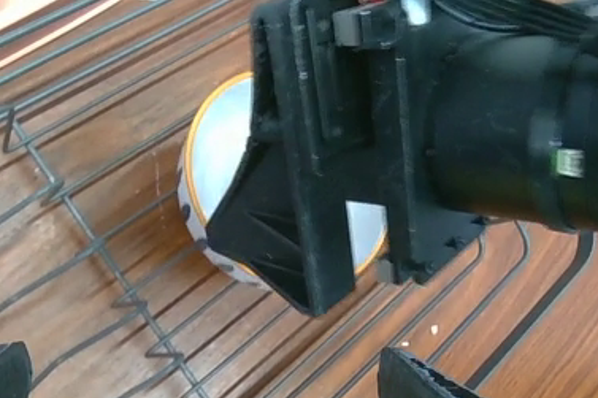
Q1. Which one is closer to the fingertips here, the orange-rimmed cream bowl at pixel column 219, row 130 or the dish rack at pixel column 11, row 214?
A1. The nearer one: the orange-rimmed cream bowl.

